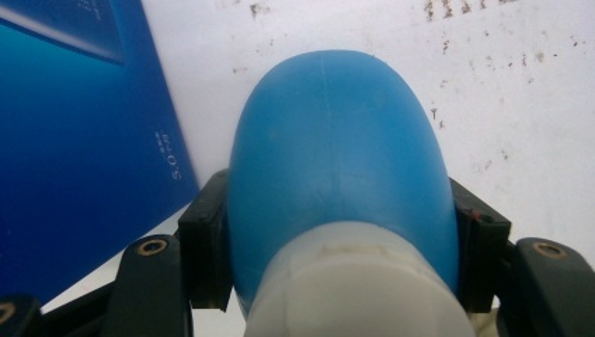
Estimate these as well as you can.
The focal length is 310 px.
Query: Of the two, the spot at (215, 274) and the spot at (28, 274), which is closest to the camera?
Result: spot at (215, 274)
Query: What depth does the camera see the spot at (188, 113) at, in mm? Leave out the unit.
Result: 239
Query: What's the camera depth reading for the spot at (251, 42), in mm? Leave out the unit.
Result: 227
Query: Give the depth of the spot at (208, 94) relative to the camera. I need it in mm. Leave out the unit.
Result: 236
